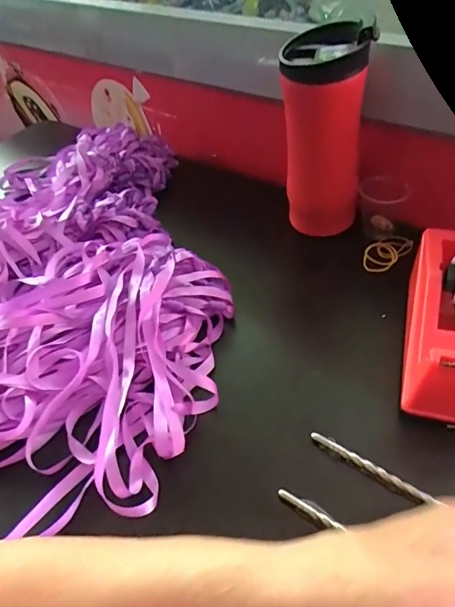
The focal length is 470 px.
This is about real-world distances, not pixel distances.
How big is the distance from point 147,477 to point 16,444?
10.9cm

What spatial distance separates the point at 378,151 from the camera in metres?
0.481

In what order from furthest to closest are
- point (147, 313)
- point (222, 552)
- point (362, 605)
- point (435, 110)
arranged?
point (435, 110) → point (147, 313) → point (222, 552) → point (362, 605)

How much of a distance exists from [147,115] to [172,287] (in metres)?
0.388

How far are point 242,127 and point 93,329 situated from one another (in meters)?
0.350

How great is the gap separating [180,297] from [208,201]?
220 mm

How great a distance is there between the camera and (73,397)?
1.253 feet

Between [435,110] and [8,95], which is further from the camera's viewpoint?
[8,95]

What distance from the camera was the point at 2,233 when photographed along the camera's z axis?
0.492 metres

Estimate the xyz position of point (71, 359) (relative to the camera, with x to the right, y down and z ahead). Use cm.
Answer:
(-13.4, 4.8, 40.2)

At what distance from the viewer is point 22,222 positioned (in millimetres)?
525

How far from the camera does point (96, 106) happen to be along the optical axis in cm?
78.0

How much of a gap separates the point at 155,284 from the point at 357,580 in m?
0.289

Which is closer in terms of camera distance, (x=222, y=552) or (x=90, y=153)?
(x=222, y=552)

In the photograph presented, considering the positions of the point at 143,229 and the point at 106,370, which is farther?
the point at 143,229

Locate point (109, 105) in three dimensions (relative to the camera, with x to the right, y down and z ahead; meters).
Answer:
(-0.192, -0.322, 0.760)

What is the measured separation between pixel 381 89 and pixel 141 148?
310 millimetres

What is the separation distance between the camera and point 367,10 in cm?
77.3

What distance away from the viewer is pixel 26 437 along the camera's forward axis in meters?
0.364

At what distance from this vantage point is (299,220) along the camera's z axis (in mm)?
501

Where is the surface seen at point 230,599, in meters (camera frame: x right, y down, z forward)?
(0.001, 0.114, 0.180)

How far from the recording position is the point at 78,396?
1.261 ft

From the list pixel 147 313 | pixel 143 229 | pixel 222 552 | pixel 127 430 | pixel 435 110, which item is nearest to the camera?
pixel 222 552
